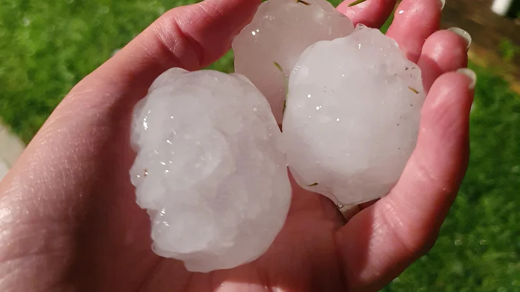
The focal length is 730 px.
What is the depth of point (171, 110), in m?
0.219
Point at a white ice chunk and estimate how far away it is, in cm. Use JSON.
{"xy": [208, 169], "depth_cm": 21.2}
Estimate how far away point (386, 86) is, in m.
0.224
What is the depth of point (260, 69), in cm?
25.0
